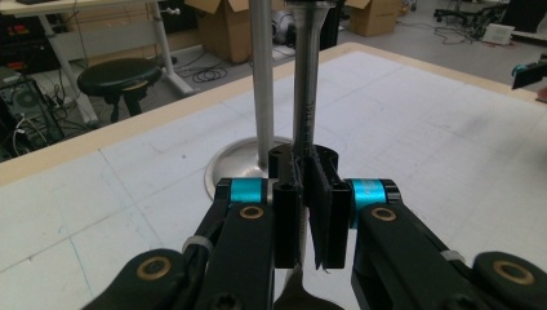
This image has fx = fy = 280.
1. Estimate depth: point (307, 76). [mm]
96mm
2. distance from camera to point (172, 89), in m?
1.976m
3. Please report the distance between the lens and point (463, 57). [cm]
247.2cm
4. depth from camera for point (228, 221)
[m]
0.068m
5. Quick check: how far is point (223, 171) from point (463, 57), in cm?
290.2cm
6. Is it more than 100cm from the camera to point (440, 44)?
yep
